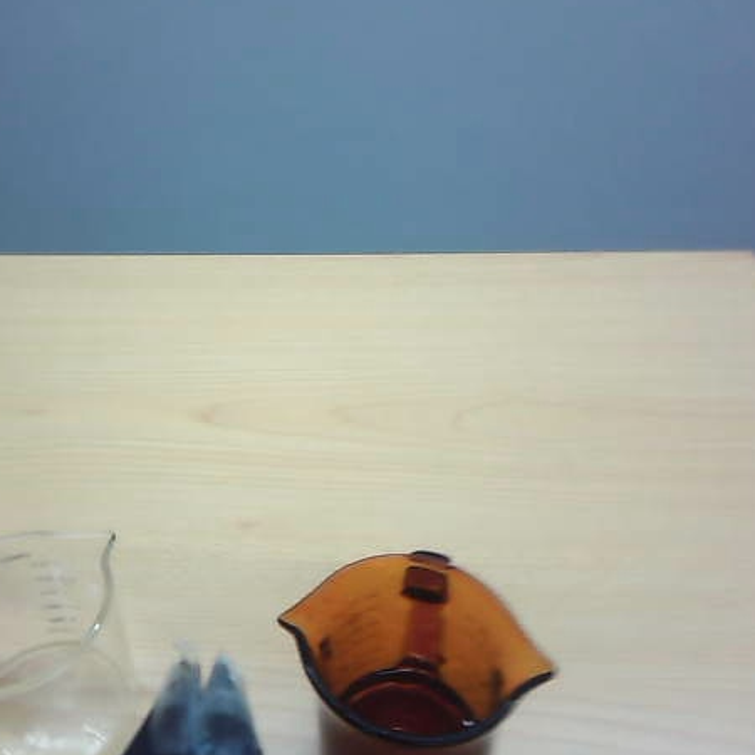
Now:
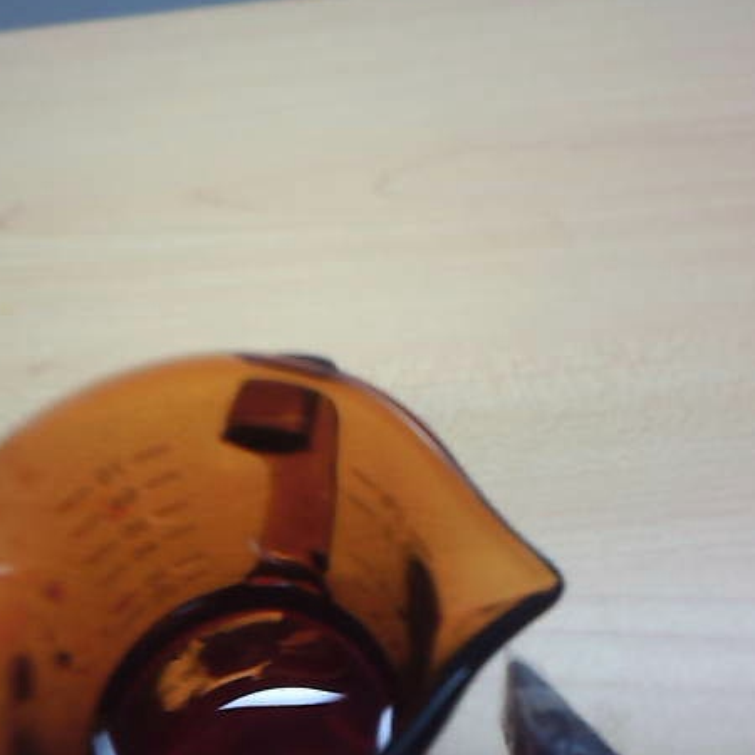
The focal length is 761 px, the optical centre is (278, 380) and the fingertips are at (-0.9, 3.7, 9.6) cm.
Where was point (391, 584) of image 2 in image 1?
[480, 671]
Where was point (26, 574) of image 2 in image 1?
[322, 642]
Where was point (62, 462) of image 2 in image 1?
[339, 595]
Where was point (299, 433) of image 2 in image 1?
[438, 595]
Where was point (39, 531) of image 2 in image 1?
[326, 625]
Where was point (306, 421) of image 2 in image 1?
[441, 589]
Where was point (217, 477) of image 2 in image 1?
[392, 611]
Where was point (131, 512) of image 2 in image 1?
[357, 622]
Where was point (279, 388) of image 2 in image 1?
[426, 571]
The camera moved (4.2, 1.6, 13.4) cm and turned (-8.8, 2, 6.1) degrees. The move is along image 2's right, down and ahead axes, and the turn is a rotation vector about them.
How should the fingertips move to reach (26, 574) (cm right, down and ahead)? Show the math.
Same point in image 1: (322, 642)
Lens distortion: small
Without the rotation = (322, 642) rotated by (8.8, -2, -6.1) degrees = (315, 512)
Disparity in x = 315 − 26 = 289 px
Pixels from centre = 315 − 278 = 37 px
Depth = (focal length × move right − pixels from centre × move ahead) / disparity = (761 × 4.2 − 37 × 13.4) / 289 = (3196.2 − 495.8) / 289 = 2700.4 / 289 = 9.3 cm
Right of the camera = (x − centre x) × depth / focal length = (26 − 278) × 9.3 / 761 = -3.1 cm
Down from the camera = (y − centre y) × depth / focal length = (574 − 380) × 9.3 / 761 = 2.4 cm
From the fingertips = (right, down, depth) − fingertips = (-3.1, 2.4, 9.3) − (-0.9, 3.7, 9.6) = (-2.2, -1.3, -0.3) cm
Is that point where the fingertips would close? maybe
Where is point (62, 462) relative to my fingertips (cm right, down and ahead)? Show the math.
Same point in image 1: (339, 595)
Lens distortion: small
Without the rotation = (339, 595) rotated by (8.8, -2, -6.1) degrees = (327, 467)
Disparity in x = 327 − 62 = 265 px
Pixels from centre = 327 − 278 = 49 px
Depth = (focal length × move right − pixels from centre × move ahead) / disparity = (761 × 4.2 − 49 × 13.4) / 265 = (3196.2 − 656.6) / 265 = 2539.6 / 265 = 9.6 cm
Right of the camera = (x − centre x) × depth / focal length = (62 − 278) × 9.6 / 761 = -2.7 cm
Down from the camera = (y − centre y) × depth / focal length = (462 − 380) × 9.6 / 761 = 1.0 cm
From the fingertips = (right, down, depth) − fingertips = (-2.7, 1.0, 9.6) − (-0.9, 3.7, 9.6) = (-1.8, -2.7, 0.0) cm
Is that point where the fingertips would close? no
